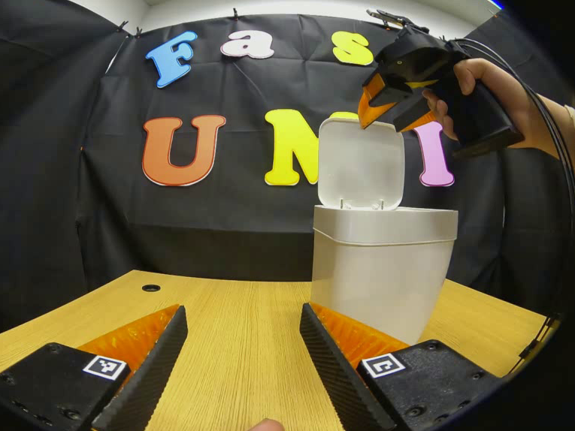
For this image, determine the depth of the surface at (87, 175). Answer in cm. Close to 60.4 centimeters.
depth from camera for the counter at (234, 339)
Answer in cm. That's 35.7 centimeters.
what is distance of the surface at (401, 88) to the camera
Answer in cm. Roughly 20.3 centimeters.
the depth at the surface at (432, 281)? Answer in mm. Looks like 269 millimeters.
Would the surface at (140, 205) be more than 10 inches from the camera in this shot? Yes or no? Yes
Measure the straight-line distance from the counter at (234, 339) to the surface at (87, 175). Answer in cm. That's roughly 76.2 centimeters.
